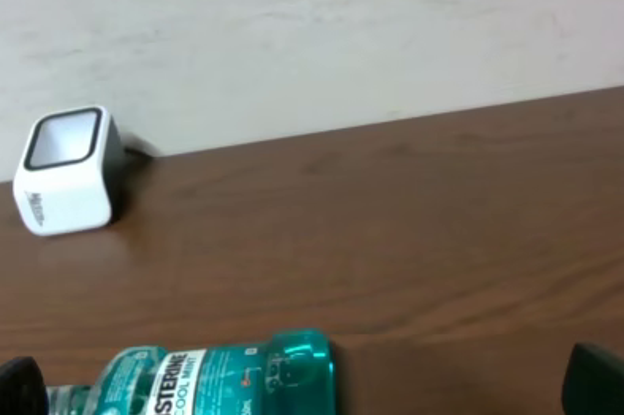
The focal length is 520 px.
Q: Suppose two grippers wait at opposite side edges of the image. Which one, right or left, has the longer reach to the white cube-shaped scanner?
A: right
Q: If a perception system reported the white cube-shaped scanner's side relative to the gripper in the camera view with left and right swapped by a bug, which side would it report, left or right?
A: right
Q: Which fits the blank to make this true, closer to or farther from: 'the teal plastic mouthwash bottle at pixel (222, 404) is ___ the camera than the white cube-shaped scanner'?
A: closer to
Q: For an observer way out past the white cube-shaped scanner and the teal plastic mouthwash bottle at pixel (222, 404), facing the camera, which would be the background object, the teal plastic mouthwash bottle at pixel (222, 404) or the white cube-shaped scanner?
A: the teal plastic mouthwash bottle
